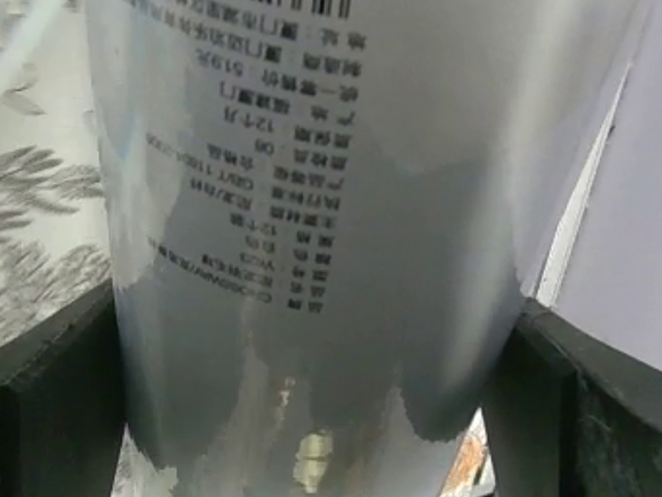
Prompt: Tell me how far into the scene point <99, 424> sits, measured from the camera. (Unit: centimetres) Round it. Answer in a sentence.
Response: In this image, the depth of point <99, 424> is roughly 12 centimetres.

Prompt: Let me check the distance from point <101, 278> to point <68, 385>. (Unit: centimetres) Round it. Answer in a sentence.
Response: A straight line from point <101, 278> to point <68, 385> would be 11 centimetres long.

Prompt: What's the distance from my viewpoint to point <127, 420> in centimetres? Round it. Answer in a sentence.
Response: From where the picture was taken, point <127, 420> is about 13 centimetres away.

Prompt: Measure the straight-line distance from point <624, 325> to point <99, 424>. (Unit: centimetres) Round it. Answer in a sentence.
Response: The segment joining point <624, 325> and point <99, 424> has a length of 29 centimetres.

Prompt: Need to know the nearer one: point <624, 325> or point <101, 278>. Answer in a sentence.
Response: For point <624, 325> versus point <101, 278>, closer to the camera is point <101, 278>.

Prompt: Point <583, 8>: less than 4 centimetres from camera? (Y/N)
Response: N

Prompt: Can you estimate how far point <68, 210> is from point <583, 8> in centimetres? Round it. Answer in a sentence.
Response: Measured point to point, point <583, 8> and point <68, 210> are 16 centimetres apart.

